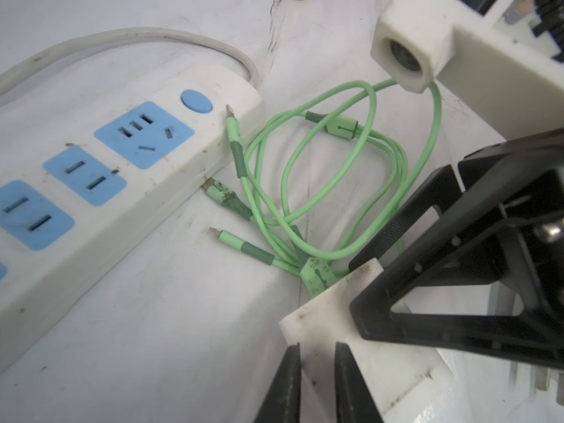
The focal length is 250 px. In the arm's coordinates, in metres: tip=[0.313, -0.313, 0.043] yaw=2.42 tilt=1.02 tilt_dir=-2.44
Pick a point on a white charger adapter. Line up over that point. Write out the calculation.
White charger adapter: at (384, 371)
Spot straight below the gripper: (319, 360)
Gap right in the image ≈ 0.025 m
Gap up in the image ≈ -0.004 m
Image right, in the arm's axes = (cos(yaw), sin(yaw)) = (cos(2.42), sin(2.42)) = (-0.751, 0.661)
Image up, in the arm's axes = (-sin(yaw), cos(yaw)) = (-0.661, -0.751)
Move = gap right × image right + gap up × image up = 0.025 × (-0.751, 0.661) + (-0.004) × (-0.661, -0.751) = (-0.016, 0.020) m
Goal = tip + move = (0.313, -0.313) + (-0.016, 0.020) = (0.297, -0.293) m
Distance to move = √((-0.016)² + 0.020²) = 0.026 m
Lined up before the move (within 0.02 m)? 0.026 ≥ 0.02, so no
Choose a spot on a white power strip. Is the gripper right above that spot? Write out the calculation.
White power strip: at (120, 248)
Spot straight below the gripper: (319, 360)
Gap right in the image ≈ -0.092 m
Gap up in the image ≈ 0.044 m
Image right, in the arm's axes = (cos(yaw), sin(yaw)) = (cos(2.42), sin(2.42)) = (-0.751, 0.661)
Image up, in the arm's axes = (-sin(yaw), cos(yaw)) = (-0.661, -0.751)
Move = gap right × image right + gap up × image up = -0.092 × (-0.751, 0.661) + 0.044 × (-0.661, -0.751) = (0.040, -0.094) m
Goal = tip + move = (0.313, -0.313) + (0.040, -0.094) = (0.353, -0.407) m
Distance to move = √(0.040² + (-0.094)²) = 0.102 m
Lined up (within 0.02 m)? 0.102 ≥ 0.02, so no
